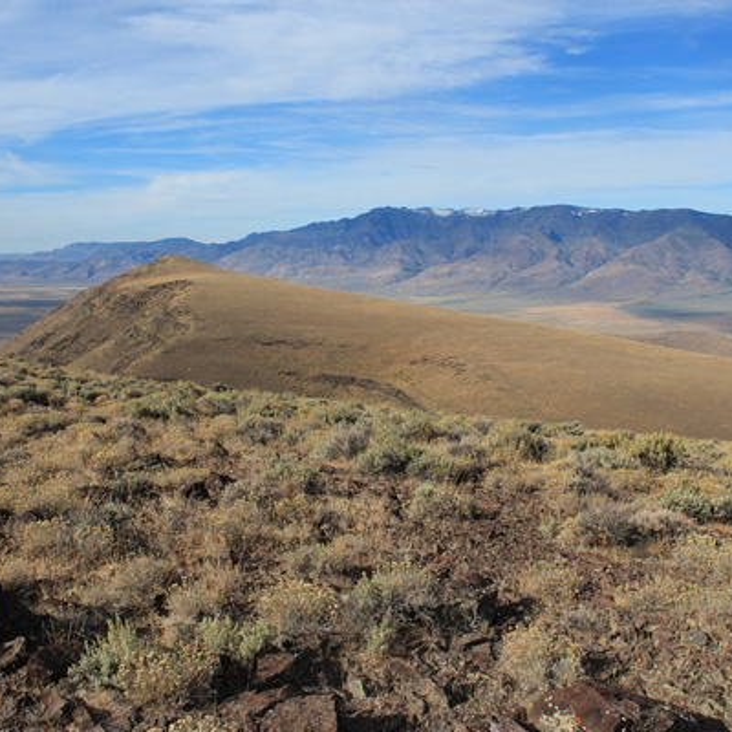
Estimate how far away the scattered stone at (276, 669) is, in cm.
375.1
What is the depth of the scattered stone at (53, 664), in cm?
364.4
